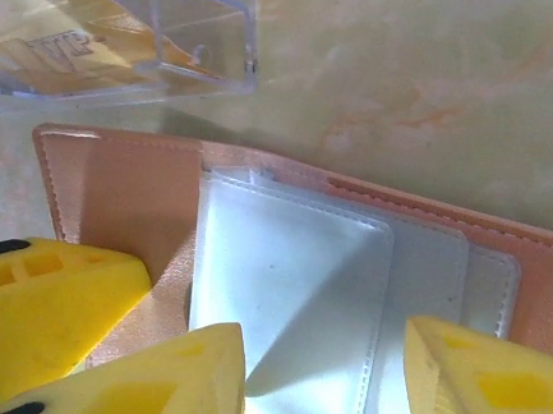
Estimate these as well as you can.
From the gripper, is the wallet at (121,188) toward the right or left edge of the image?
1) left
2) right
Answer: 1)
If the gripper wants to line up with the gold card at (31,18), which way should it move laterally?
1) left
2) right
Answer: 1)
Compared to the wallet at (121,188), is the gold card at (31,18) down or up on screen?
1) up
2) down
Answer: 1)
